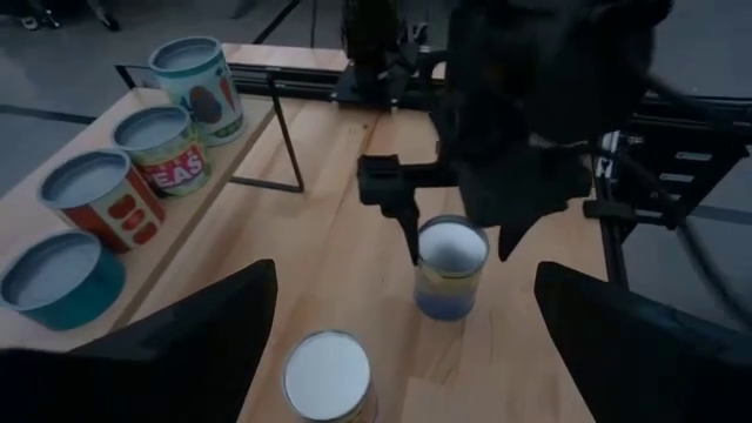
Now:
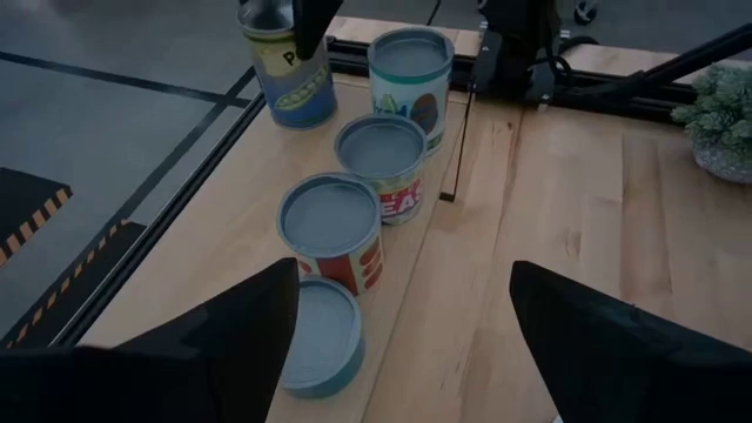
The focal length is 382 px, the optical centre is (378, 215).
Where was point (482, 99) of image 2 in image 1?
[346, 107]
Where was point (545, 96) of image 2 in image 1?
[394, 100]
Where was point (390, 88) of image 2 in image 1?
[169, 83]
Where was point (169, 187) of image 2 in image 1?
hidden
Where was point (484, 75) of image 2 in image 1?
[344, 86]
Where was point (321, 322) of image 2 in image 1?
[73, 264]
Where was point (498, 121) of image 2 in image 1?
[356, 124]
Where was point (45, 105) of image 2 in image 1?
out of view
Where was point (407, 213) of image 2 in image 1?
[186, 184]
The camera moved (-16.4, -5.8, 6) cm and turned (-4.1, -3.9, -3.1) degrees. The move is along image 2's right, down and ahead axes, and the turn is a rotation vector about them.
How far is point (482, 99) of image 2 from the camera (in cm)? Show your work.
Match in image 1: (346, 107)
Lens distortion: small
Corrected for the turn = (346, 107) rotated by (4.1, 3.9, 3.1) degrees = (378, 76)
Shift in x = 378 − 482 = -104 px
Pixels from centre = 378 − 378 = 0 px
Depth = (focal length × move right − pixels from centre × move ahead) ÷ shift = (382 × (-16.4) − 0 × 6) ÷ (-104) = (-6264.8 − 0) ÷ (-104) = -6264.8 ÷ (-104) = 60.2 cm
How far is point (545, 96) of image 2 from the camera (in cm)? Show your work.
Match in image 1: (394, 100)
Lens distortion: small
Corrected for the turn = (394, 100) rotated by (4.1, 3.9, 3.1) degrees = (428, 71)
Shift in x = 428 − 545 = -117 px
Pixels from centre = 428 − 378 = 50 px
Depth = (focal length × move right − pixels from centre × move ahead) ÷ shift = (382 × (-16.4) − 50 × 6) ÷ (-117) = (-6264.8 − 300) ÷ (-117) = -6564.8 ÷ (-117) = 56.1 cm
